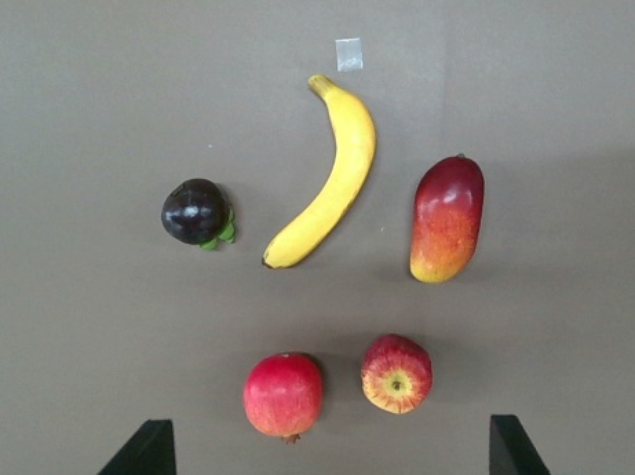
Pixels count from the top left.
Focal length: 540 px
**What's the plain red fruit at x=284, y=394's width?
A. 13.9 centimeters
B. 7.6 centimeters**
B.

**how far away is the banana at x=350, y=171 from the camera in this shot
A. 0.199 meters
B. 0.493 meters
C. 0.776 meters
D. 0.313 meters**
B.

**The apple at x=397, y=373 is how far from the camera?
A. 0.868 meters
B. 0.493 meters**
B.

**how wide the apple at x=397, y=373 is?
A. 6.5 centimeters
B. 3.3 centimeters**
A.

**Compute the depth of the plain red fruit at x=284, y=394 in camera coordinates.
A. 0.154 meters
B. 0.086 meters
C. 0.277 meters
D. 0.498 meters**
D.

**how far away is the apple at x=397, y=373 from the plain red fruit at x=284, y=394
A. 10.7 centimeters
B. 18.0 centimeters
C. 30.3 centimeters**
A.

